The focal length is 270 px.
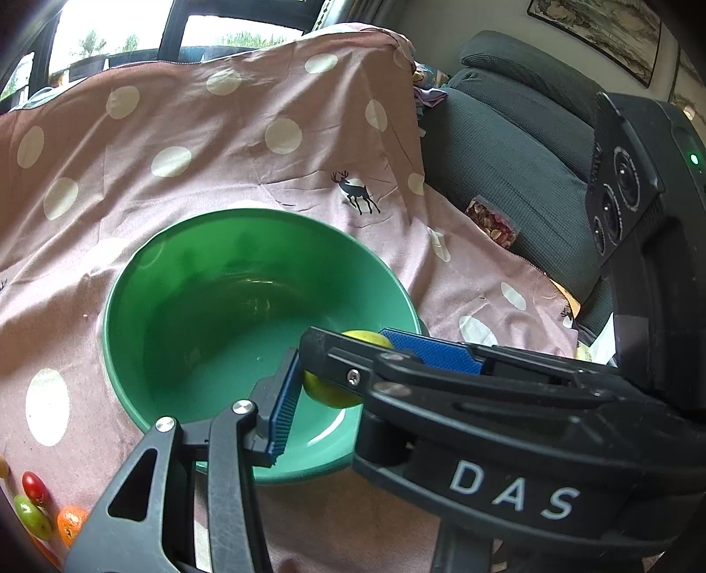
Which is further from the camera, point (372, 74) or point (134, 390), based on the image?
point (372, 74)

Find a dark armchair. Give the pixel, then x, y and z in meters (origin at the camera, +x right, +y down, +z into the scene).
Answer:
(507,145), at (0.383, -0.358, 0.528)

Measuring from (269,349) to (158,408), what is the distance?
107 millimetres

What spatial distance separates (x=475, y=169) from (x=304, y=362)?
0.608 metres

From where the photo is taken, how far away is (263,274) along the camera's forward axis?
24.5 centimetres

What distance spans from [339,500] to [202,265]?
215 millimetres

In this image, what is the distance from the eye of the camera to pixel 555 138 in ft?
1.664

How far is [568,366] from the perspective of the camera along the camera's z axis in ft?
0.258

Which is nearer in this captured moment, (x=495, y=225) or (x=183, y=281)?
(x=183, y=281)

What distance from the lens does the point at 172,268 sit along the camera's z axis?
178mm

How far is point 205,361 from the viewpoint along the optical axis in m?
0.182

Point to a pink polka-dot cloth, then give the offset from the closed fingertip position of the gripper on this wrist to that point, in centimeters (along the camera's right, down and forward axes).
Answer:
(220, 145), offset (-21.8, -26.9, 23.0)

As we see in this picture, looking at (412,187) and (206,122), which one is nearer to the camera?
(206,122)

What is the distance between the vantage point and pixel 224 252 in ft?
0.716

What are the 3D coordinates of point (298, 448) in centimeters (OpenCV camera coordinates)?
(-3.7, 10.8, 15.8)

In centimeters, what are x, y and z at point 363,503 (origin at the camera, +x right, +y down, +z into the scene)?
(0.7, 15.0, 14.5)

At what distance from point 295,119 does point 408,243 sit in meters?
0.297

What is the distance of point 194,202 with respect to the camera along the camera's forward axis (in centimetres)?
30.5

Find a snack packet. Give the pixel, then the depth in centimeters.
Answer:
(491, 221), 48.6 centimeters

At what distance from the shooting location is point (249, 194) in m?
0.355

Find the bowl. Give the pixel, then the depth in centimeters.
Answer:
(133, 273), 13.2 centimeters
